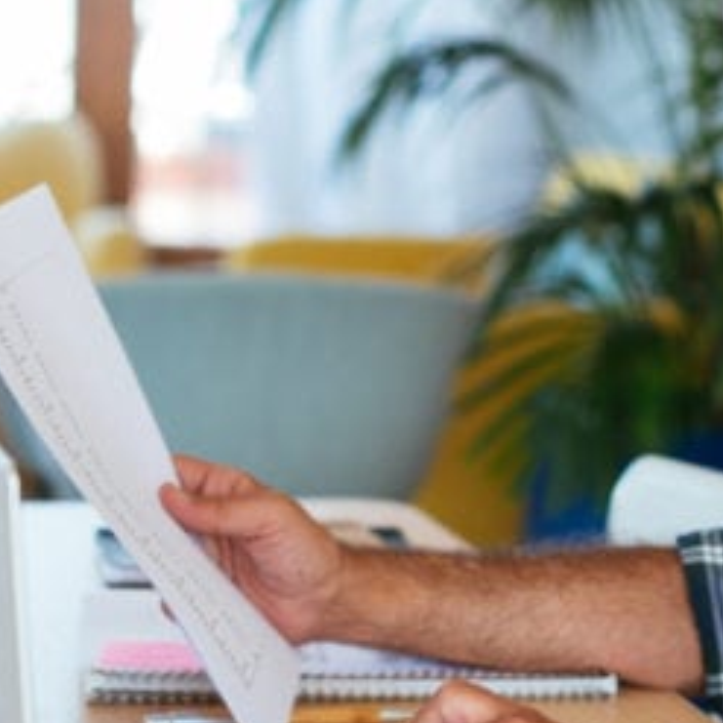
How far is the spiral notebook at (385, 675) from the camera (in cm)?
148.7
